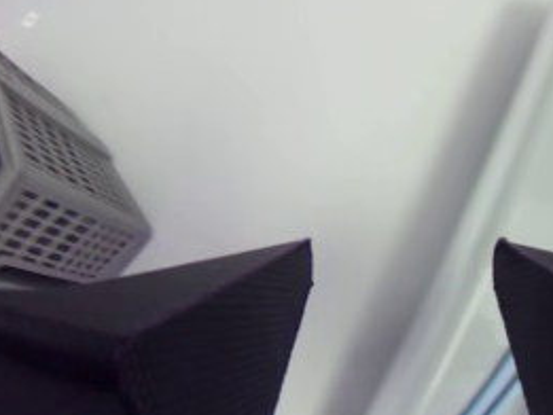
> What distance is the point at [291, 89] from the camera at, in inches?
11.1
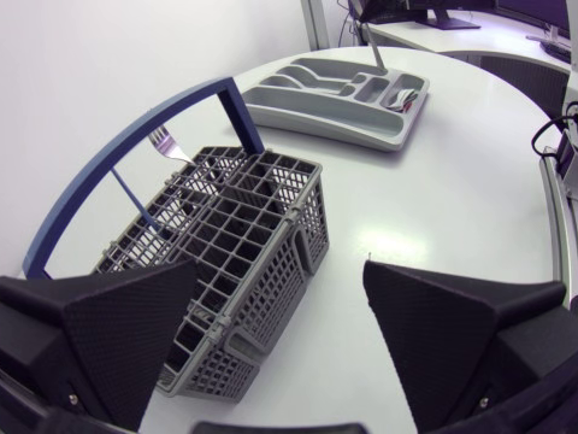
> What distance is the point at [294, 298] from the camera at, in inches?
10.2
